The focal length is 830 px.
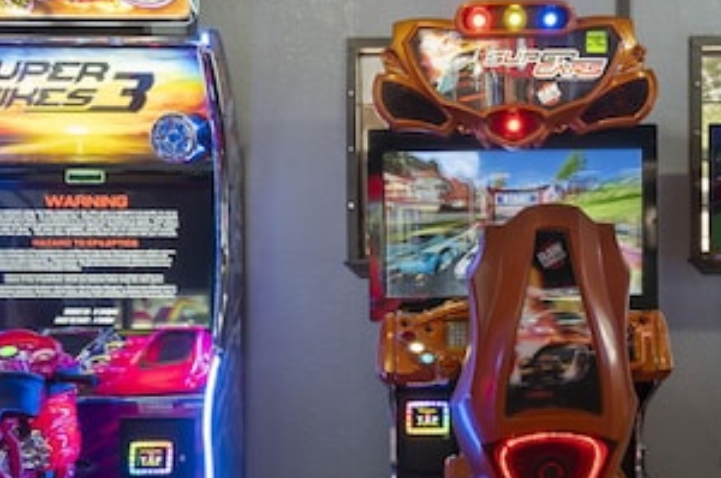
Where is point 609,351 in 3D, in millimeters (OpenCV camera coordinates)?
(646, 293, 2087)

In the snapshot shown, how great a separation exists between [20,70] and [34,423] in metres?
1.28

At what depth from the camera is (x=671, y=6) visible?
3.72 metres

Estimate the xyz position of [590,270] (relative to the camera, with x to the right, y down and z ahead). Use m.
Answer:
(0.61, 0.08, 2.15)

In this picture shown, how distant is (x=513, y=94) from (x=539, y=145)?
21cm

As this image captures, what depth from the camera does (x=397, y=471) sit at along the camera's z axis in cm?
295

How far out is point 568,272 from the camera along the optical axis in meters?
2.17

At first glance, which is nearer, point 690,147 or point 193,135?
point 193,135

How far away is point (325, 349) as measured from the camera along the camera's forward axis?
377 centimetres

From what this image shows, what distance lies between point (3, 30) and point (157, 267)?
975mm

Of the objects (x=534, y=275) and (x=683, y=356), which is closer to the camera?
(x=534, y=275)

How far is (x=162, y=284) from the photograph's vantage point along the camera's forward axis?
10.6 feet

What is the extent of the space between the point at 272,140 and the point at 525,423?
6.95 feet

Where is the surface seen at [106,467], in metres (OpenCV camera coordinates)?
(-0.91, 0.83, 3.05)

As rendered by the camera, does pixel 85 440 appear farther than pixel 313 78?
No

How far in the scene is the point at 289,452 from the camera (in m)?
3.76

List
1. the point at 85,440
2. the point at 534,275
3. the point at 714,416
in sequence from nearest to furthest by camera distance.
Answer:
the point at 534,275, the point at 85,440, the point at 714,416

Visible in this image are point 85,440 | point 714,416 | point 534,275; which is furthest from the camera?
point 714,416

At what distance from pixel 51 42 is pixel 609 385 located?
2.24m

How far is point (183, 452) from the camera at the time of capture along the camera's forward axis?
2.97m

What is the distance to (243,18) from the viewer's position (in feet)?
12.6

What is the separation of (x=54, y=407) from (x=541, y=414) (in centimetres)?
164

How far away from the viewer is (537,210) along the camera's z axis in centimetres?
221
